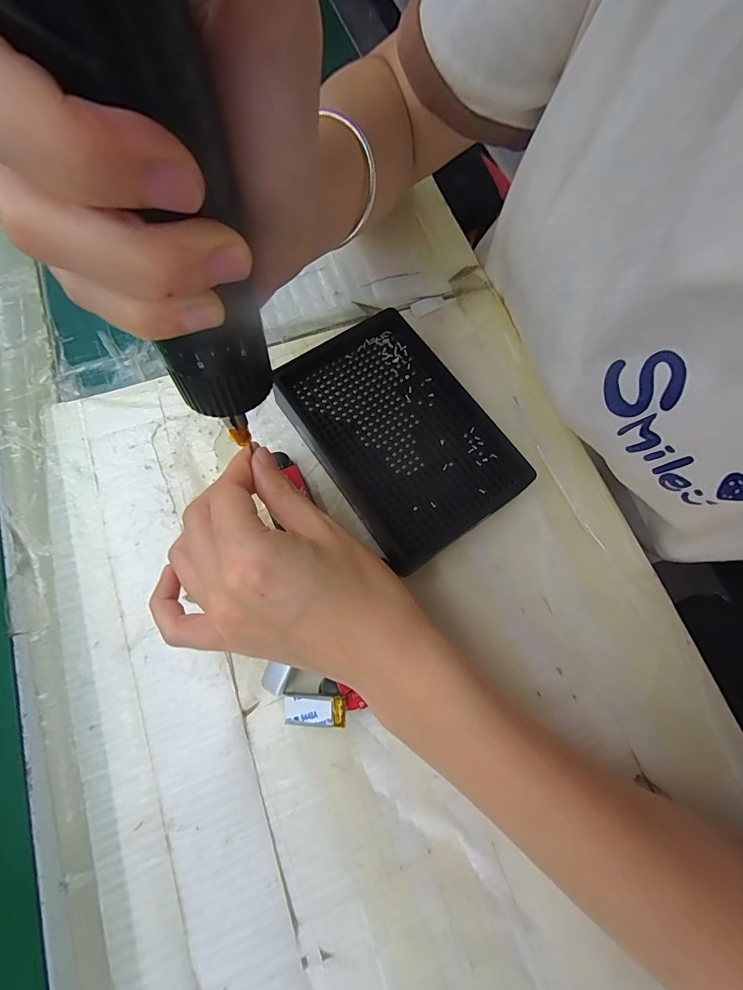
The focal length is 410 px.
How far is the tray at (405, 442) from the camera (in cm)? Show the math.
Opposite edges: (328, 339), (470, 530)
True size: about 14.2 cm
Size in pixels = sqrt((470 - 328)^2 + (530 - 339)^2) = 238 px
Depth = focal length * true size / size in pixels = 410 * 14.2 / 238 = 24.5 cm
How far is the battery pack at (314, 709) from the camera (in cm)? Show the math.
Opposite edges: (283, 708), (346, 710)
True size: about 3.0 cm
Size in pixels = sqrt((346 - 283)^2 + (710 - 708)^2) = 63 px
Depth = focal length * true size / size in pixels = 410 * 3.0 / 63 = 19.5 cm
